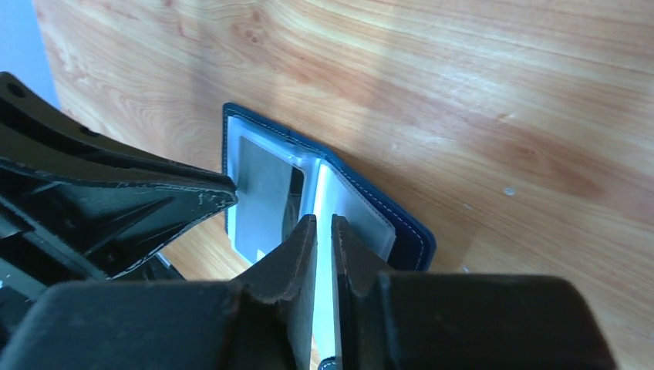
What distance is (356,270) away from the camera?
3.26 inches

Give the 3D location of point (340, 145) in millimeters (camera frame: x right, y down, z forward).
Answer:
(8, -19, 162)

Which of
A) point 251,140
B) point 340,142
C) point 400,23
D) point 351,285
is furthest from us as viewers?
point 251,140

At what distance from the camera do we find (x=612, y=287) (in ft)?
0.35

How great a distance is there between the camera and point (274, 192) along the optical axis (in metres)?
0.18

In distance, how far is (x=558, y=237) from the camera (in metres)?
0.11

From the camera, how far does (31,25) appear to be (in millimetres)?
434

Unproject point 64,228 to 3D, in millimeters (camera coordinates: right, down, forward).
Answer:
(-125, 22, 157)

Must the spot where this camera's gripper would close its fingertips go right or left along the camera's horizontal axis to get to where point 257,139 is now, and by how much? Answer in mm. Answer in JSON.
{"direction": "left", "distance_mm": 30}

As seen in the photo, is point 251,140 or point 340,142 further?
point 251,140

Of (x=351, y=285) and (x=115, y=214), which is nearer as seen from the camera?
(x=351, y=285)

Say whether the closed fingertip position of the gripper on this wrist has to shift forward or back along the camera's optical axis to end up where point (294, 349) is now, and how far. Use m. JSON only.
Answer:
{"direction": "back", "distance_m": 0.079}

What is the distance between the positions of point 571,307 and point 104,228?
19.7 centimetres

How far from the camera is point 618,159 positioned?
96 mm

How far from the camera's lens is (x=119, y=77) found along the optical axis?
0.31 meters

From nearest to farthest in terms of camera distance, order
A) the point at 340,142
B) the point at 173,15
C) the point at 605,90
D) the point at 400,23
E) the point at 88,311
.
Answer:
the point at 88,311, the point at 605,90, the point at 400,23, the point at 340,142, the point at 173,15

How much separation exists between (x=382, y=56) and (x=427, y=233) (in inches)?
3.04

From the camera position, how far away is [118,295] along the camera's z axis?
0.109 ft

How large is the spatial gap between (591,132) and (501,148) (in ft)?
0.08

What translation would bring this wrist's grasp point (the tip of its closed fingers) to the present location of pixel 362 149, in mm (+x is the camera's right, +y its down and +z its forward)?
(24, -34, 5)

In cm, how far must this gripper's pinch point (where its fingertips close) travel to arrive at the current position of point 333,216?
1.2

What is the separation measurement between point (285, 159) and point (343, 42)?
6.3 centimetres

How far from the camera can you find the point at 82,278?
0.17m

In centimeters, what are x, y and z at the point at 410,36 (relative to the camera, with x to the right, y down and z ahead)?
(3.3, -5.5, 12.4)

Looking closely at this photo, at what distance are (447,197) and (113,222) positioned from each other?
166 mm

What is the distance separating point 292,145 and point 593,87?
0.12m
